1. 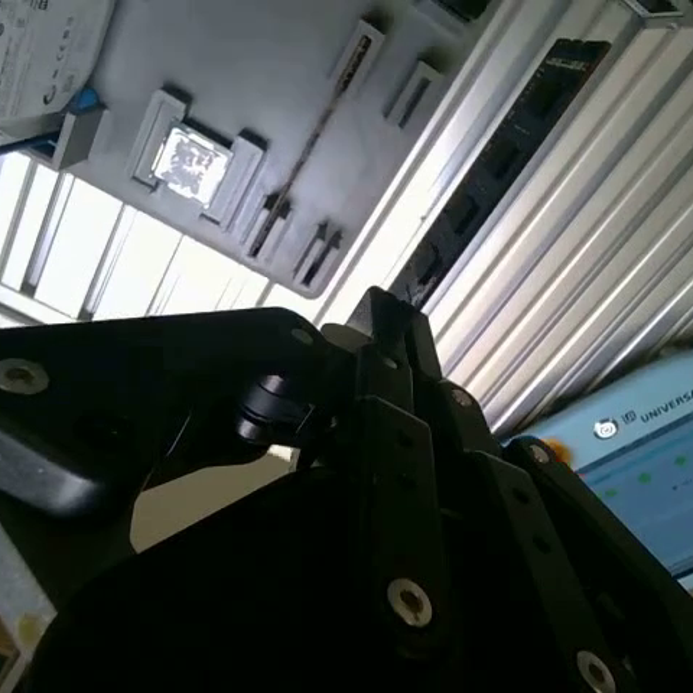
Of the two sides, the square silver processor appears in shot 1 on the left.
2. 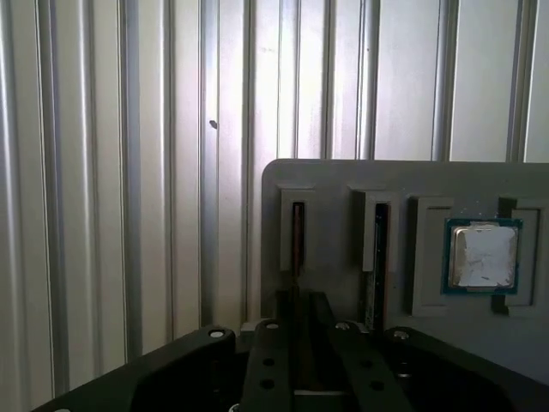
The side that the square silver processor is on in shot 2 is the right.
